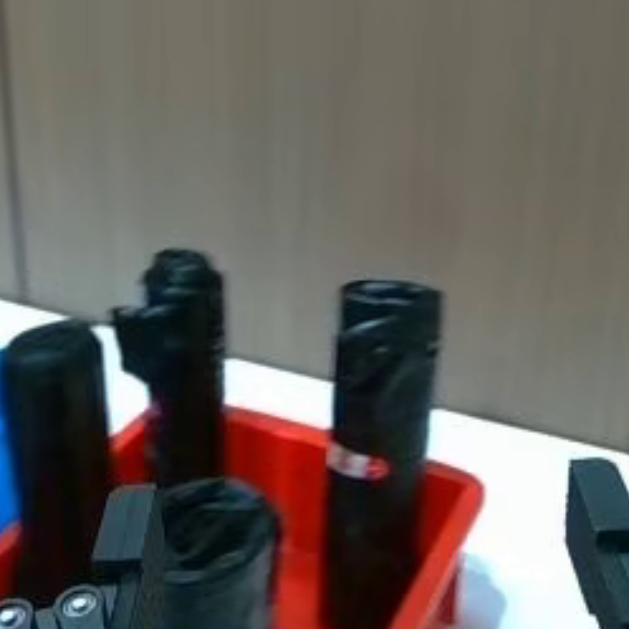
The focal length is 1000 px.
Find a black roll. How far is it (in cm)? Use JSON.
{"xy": [387, 339], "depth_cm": 41.5}
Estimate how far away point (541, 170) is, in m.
0.58
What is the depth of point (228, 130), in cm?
65.6
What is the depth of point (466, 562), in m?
0.52
